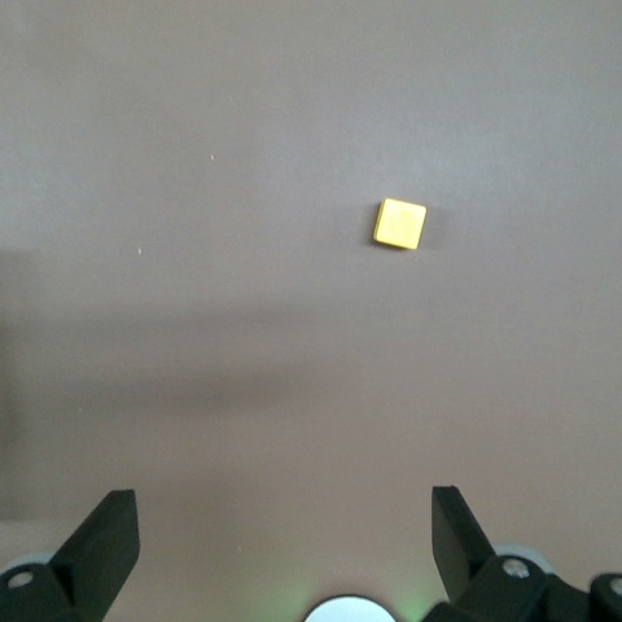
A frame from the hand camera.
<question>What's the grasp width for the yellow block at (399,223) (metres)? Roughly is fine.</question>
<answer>0.05 m</answer>
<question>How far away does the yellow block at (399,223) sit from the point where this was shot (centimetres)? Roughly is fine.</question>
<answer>61 cm</answer>
